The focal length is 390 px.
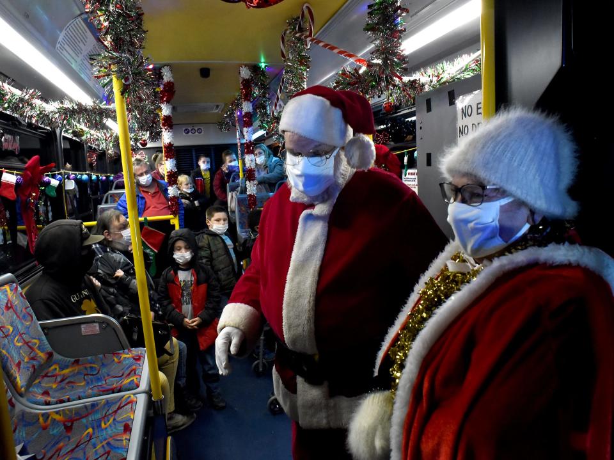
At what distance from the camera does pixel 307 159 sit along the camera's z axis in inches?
57.6

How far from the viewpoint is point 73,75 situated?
4297mm

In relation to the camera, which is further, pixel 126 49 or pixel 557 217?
pixel 126 49

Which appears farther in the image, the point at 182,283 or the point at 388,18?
the point at 182,283

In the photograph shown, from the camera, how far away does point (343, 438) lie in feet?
4.84

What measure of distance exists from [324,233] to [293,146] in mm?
359

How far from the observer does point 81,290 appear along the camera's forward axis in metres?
2.50

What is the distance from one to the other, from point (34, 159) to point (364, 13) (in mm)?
2954

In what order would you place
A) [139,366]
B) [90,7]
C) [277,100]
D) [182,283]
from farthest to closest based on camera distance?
[277,100], [182,283], [139,366], [90,7]

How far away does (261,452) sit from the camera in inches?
101

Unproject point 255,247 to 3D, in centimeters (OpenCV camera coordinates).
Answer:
(-24, 8, 180)

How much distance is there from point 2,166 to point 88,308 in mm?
1804

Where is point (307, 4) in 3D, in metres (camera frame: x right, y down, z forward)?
(0.00, -1.51, 2.63)

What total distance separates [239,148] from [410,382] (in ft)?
22.0

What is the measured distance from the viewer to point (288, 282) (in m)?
1.41

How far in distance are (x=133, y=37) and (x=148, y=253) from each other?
228cm

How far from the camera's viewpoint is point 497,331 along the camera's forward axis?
29.5 inches

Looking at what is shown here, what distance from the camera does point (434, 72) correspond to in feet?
6.94

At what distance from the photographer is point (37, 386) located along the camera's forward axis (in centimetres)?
204

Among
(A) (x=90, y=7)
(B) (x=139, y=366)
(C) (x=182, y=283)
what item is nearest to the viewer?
(A) (x=90, y=7)

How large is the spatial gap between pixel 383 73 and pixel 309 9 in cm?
79

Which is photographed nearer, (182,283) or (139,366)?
(139,366)

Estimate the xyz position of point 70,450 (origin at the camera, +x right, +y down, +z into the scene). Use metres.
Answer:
(-1.02, 0.95, 1.69)
